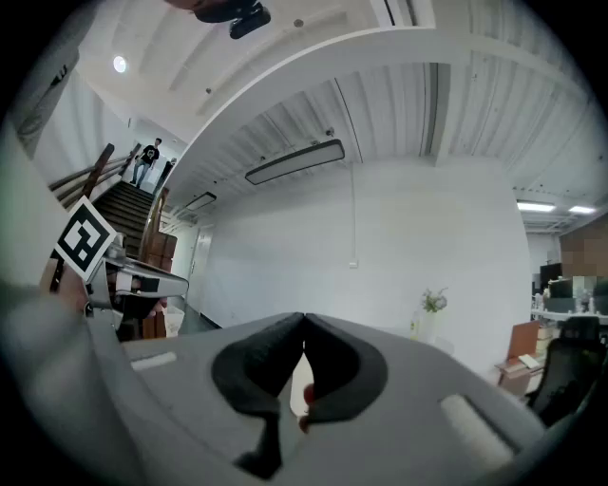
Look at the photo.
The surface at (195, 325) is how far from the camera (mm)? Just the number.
2507
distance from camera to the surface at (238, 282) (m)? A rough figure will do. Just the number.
2.17
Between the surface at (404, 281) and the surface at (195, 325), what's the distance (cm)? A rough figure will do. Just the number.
389
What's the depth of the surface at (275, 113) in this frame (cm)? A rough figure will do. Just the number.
114
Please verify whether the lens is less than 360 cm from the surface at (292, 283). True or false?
True.
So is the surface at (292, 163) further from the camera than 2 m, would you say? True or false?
False.
